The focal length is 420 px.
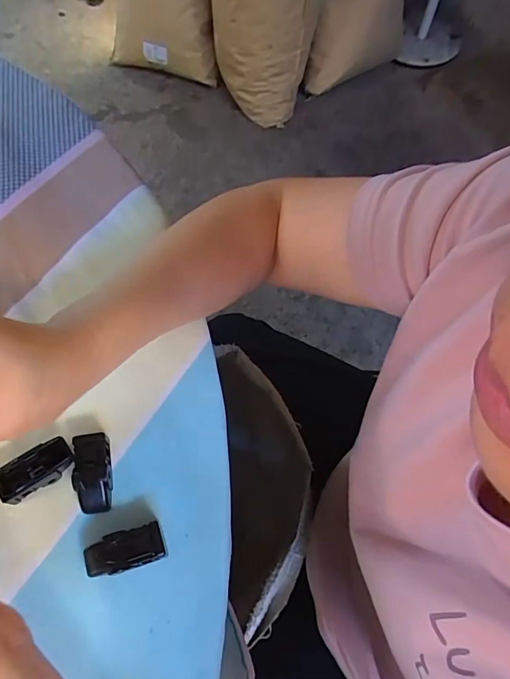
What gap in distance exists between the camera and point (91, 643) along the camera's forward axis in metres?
0.208

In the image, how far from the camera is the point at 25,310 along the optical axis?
31.3 centimetres

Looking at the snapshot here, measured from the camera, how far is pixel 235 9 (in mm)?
1505

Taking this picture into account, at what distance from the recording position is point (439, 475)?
255mm

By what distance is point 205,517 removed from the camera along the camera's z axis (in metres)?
0.256

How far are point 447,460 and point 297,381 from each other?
38.1 centimetres

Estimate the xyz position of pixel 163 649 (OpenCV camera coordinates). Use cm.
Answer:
(-5.3, 18.0, 21.6)

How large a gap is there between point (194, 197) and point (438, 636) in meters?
1.574

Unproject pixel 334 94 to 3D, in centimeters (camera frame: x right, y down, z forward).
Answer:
(29.4, -94.6, 185.0)

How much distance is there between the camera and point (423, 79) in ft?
6.538

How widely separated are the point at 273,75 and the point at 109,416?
5.624 ft

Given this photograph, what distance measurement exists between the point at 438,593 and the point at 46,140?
487 millimetres

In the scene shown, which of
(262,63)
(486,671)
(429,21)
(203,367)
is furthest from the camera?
(429,21)

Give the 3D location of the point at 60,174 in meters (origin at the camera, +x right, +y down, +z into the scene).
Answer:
(-0.180, -0.146, 0.385)

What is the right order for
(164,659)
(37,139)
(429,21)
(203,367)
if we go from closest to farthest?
(164,659) < (203,367) < (37,139) < (429,21)

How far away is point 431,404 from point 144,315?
0.185 meters

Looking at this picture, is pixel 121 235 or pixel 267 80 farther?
pixel 267 80

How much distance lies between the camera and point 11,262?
1.080 feet

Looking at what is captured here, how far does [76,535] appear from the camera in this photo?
24.0 cm

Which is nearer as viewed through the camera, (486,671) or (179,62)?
(486,671)

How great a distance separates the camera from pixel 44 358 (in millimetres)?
197

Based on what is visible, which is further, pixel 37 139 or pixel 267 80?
pixel 267 80

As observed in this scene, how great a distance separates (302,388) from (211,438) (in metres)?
0.377
